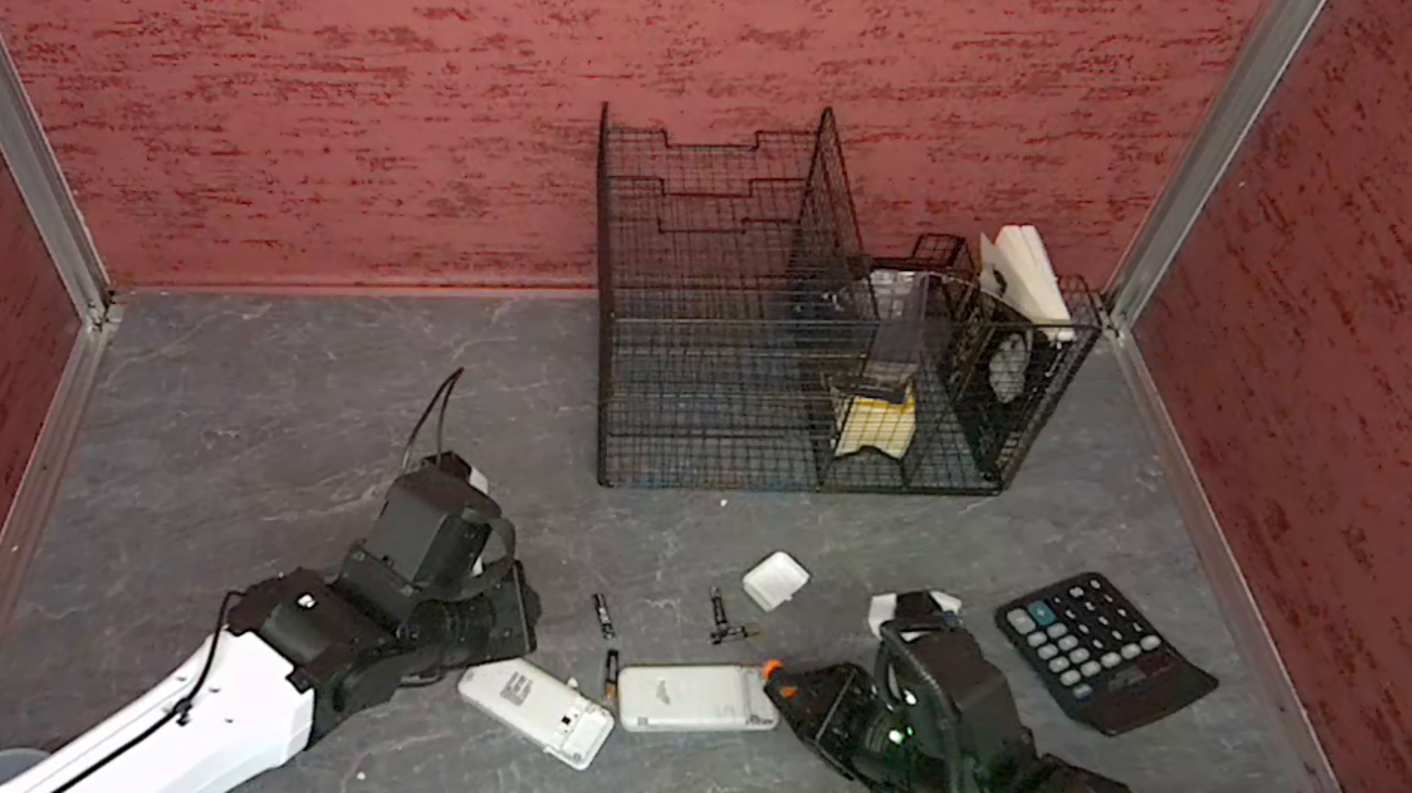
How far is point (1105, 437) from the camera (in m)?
1.129
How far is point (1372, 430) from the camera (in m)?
0.905
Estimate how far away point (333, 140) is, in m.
1.114
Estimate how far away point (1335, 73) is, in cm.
95.4
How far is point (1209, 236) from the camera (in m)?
1.131
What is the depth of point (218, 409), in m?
1.135
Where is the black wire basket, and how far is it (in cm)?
(749, 339), 120.5 cm
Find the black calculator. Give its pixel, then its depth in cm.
(1081, 635), 95.2 cm
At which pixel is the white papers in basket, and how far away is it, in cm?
(1013, 264), 99.8 cm
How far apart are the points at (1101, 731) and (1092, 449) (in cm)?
33.8
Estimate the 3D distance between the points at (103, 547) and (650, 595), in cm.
51.9
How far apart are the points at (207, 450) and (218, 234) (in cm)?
26.6
